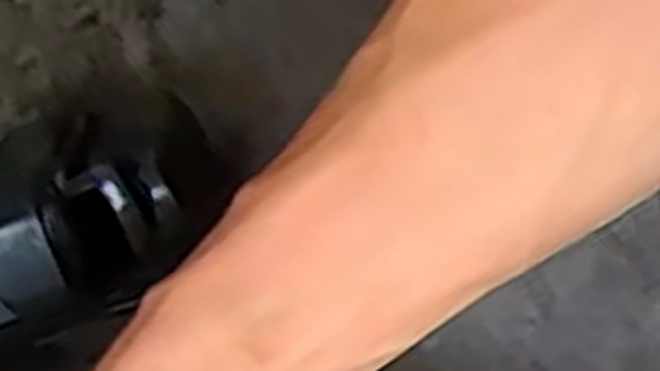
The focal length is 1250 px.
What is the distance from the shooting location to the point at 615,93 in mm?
301

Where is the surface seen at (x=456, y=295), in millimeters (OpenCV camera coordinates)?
(34, 29, 333)

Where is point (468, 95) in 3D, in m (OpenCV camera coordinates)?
(0.034, -0.022, 0.304)

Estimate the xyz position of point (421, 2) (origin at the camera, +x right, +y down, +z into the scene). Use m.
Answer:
(0.022, -0.045, 0.305)

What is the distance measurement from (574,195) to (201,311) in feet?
0.324

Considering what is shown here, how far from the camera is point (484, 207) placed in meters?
0.314

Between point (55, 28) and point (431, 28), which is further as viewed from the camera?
point (55, 28)

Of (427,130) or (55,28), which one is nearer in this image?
(427,130)

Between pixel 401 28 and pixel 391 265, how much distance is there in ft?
0.199

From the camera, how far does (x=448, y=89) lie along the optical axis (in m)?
0.304

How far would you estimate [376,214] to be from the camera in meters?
0.317

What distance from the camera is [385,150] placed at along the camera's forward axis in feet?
1.023

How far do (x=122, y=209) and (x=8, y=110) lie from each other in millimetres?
114

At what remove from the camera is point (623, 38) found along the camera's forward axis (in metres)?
0.296

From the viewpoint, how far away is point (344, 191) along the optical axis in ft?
1.039

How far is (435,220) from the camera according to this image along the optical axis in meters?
0.317

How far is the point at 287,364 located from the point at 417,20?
9.7 centimetres

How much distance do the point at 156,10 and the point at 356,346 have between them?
8.54 inches

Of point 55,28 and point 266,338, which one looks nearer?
point 266,338

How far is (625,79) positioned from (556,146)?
0.024 m

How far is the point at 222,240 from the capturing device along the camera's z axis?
0.327 metres
